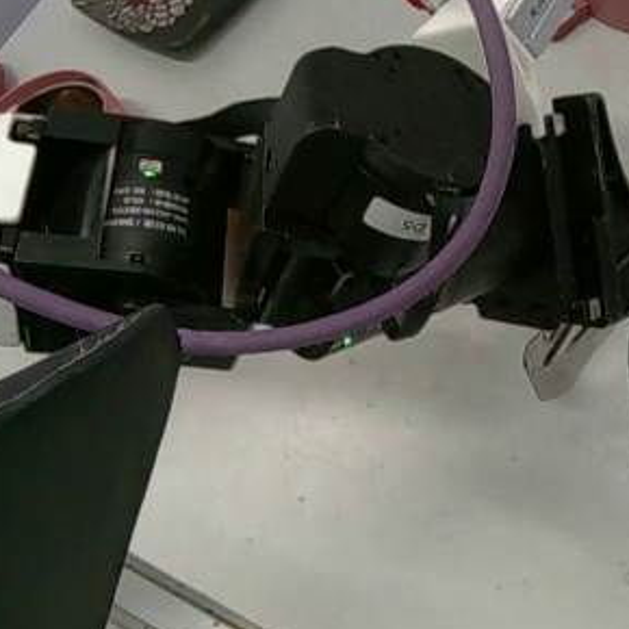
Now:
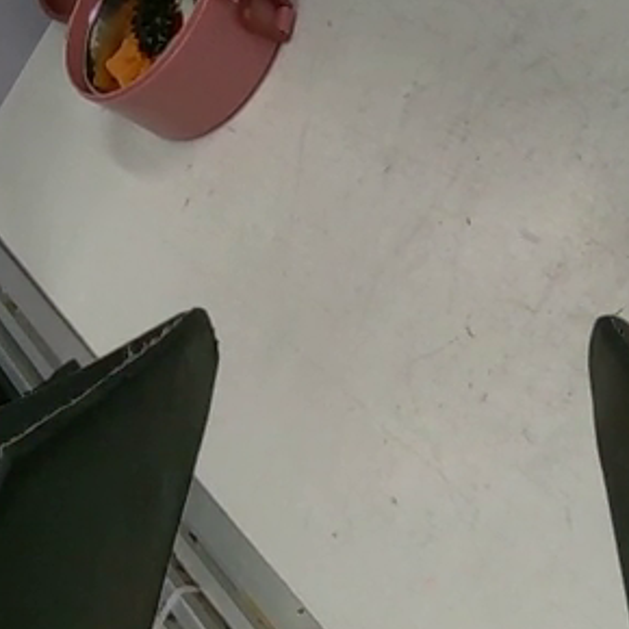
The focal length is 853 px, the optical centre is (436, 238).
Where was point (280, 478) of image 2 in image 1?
[189, 511]
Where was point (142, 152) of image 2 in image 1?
hidden
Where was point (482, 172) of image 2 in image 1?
hidden
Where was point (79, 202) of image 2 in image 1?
out of view
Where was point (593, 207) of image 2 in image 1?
hidden
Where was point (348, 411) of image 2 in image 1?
[250, 442]
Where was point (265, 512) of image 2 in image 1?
[176, 543]
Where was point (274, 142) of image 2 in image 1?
hidden
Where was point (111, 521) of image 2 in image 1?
on the gripper
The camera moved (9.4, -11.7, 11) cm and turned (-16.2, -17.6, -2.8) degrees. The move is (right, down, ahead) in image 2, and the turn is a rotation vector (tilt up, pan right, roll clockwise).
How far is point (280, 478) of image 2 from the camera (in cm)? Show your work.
In image 1: (189, 511)
Lens distortion: small
Without the rotation = (189, 511) rotated by (16.2, 17.6, 2.8) degrees = (458, 249)
Disparity in y = 249 - 478 = -229 px
Pixels from centre = 249 - 238 = 11 px
Depth = (focal length · move down - pixels from centre · move ahead) / disparity = (853 · (-11.7) - 11 · 11) / (-229) = (-9980.1 - 121) / (-229) = -10101.1 / (-229) = 44.1 cm
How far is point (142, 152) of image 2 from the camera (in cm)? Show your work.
In image 1: hidden, so can't triangulate
Depth ≈ 60.9 cm
